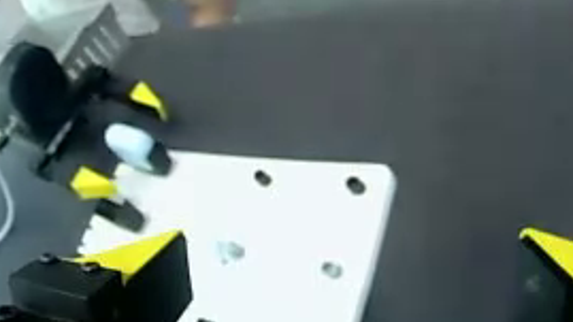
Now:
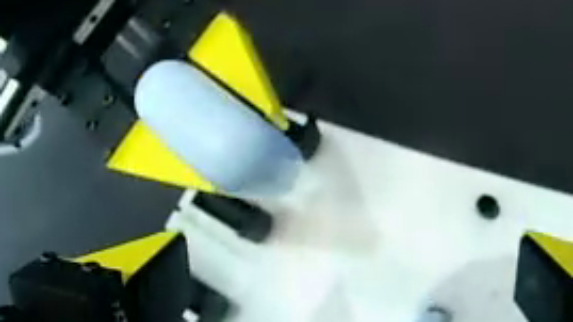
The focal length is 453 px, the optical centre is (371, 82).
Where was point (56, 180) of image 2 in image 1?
[11, 239]
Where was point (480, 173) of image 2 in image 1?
[268, 161]
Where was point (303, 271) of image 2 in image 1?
hidden
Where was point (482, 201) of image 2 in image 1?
[264, 175]
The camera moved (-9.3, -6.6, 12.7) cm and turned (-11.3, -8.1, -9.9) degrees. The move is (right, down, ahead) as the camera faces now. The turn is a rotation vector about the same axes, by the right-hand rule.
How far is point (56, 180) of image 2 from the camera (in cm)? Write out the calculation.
Same point in image 1: (11, 239)
Lens distortion: too large to triangulate
Estimated depth ≈ 37.7 cm
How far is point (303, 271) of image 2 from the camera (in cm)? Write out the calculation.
Same point in image 1: hidden, so can't triangulate
Estimated depth ≈ 23.8 cm
